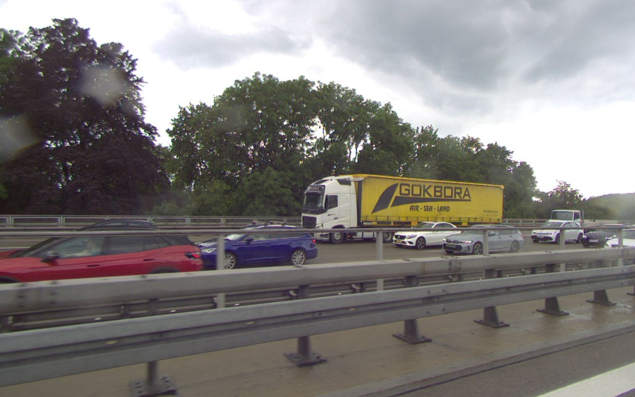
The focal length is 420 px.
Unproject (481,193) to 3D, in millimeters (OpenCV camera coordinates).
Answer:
(12295, -318, 31441)

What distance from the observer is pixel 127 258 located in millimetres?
8201

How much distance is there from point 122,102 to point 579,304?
3586cm

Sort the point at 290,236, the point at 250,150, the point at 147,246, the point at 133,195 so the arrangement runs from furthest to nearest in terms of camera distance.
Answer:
the point at 250,150, the point at 133,195, the point at 290,236, the point at 147,246

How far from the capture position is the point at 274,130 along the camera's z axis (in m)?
41.6

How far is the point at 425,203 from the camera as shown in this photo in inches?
1124

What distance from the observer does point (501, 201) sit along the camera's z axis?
3255cm

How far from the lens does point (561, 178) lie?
259ft

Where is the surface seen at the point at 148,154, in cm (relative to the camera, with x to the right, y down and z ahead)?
(-1534, -386, 3795)

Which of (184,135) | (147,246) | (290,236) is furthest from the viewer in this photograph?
(184,135)

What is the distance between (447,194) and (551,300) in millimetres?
24533

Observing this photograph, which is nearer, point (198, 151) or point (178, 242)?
point (178, 242)

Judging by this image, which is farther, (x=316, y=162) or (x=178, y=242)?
(x=316, y=162)

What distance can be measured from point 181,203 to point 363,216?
17.5 m

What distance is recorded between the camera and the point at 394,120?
2066 inches

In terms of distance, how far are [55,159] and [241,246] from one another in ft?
79.5

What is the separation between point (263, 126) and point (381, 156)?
511 inches

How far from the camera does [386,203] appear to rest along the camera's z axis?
26736 mm

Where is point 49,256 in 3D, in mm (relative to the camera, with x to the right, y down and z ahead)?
(-4927, 1028, 7617)

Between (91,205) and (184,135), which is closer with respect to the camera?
(91,205)

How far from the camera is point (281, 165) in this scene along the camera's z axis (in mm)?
43518

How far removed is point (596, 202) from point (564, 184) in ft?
25.7

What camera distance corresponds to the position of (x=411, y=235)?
2261 cm
